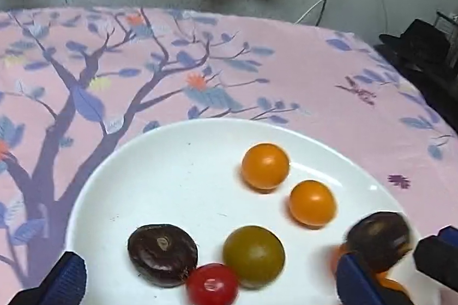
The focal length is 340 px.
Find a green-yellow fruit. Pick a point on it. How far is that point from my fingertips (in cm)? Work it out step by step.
Where the fingertips would meet: pixel (209, 253), depth ≈ 13.1 cm
Green-yellow fruit: pixel (253, 256), depth ≈ 18.6 cm
Ahead = object depth - fingertip depth = 18.6 - 13.1 = 5.5 cm
Right of the fingertips ≈ 2.5 cm
Down from the fingertips ≈ 1.7 cm
Distance = sqrt(ahead^2 + right^2 + down^2) = sqrt(5.5^2 + 2.5^2 + 1.7^2) = 6.3 cm
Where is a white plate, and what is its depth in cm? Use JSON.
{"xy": [160, 183], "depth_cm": 24.9}
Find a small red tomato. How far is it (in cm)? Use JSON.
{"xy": [211, 287], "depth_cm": 17.0}
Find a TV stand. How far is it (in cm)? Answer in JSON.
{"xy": [456, 115], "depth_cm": 89.2}
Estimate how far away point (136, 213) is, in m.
0.226
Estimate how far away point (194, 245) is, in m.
0.201
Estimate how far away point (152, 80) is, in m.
0.361
